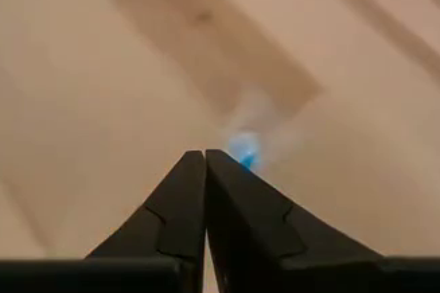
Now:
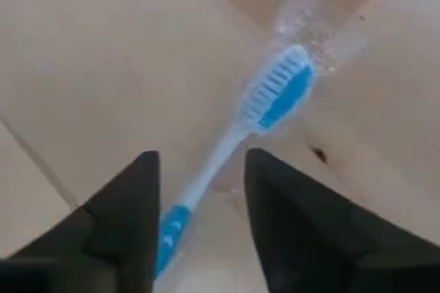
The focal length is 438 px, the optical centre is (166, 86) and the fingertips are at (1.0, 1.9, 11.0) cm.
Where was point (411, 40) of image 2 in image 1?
[343, 140]
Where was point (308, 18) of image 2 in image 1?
[261, 110]
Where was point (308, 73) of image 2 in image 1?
[254, 156]
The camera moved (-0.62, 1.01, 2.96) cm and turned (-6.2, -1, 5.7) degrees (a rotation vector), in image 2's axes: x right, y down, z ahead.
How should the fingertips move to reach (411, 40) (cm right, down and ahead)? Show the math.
In image 1: (343, 140)
Lens distortion: small
Corrected for the turn = (343, 140) rotated by (6.2, 1, -5.7) degrees = (353, 74)
Disparity in x = 353 - 411 = -58 px
Pixels from centre = 353 - 166 = 187 px
Depth = (focal length · move right - pixels from centre · move ahead) / disparity = (438 · (-0.62) - 187 · 2.96) / (-58) = (-271.56 - 553.52) / (-58) = -825.08 / (-58) = 14.2 cm
Right of the camera = (x - centre x) · depth / focal length = (411 - 166) · 14.2 / 438 = 7.9 cm
Down from the camera = (y - centre y) · depth / focal length = (40 - 86) · 14.2 / 438 = -1.5 cm
Offset = (right, down, depth) - fingertips = (7.9, -1.5, 14.2) - (1.0, 1.9, 11.0) = (6.9, -3.4, 3.2) cm
Is that point where the fingertips would close? no
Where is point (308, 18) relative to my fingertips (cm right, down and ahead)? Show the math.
In image 1: (261, 110)
Lens distortion: small
Corrected for the turn = (261, 110) rotated by (6.2, 1, -5.7) degrees = (269, 53)
Disparity in x = 269 - 308 = -39 px
Pixels from centre = 269 - 166 = 103 px
Depth = (focal length · move right - pixels from centre · move ahead) / disparity = (438 · (-0.62) - 103 · 2.96) / (-39) = (-271.56 - 304.88) / (-39) = -576.44 / (-39) = 14.8 cm
Right of the camera = (x - centre x) · depth / focal length = (308 - 166) · 14.8 / 438 = 4.8 cm
Down from the camera = (y - centre y) · depth / focal length = (18 - 86) · 14.8 / 438 = -2.3 cm
Offset = (right, down, depth) - fingertips = (4.8, -2.3, 14.8) - (1.0, 1.9, 11.0) = (3.8, -4.2, 3.8) cm
Is that point where the fingertips would close? no
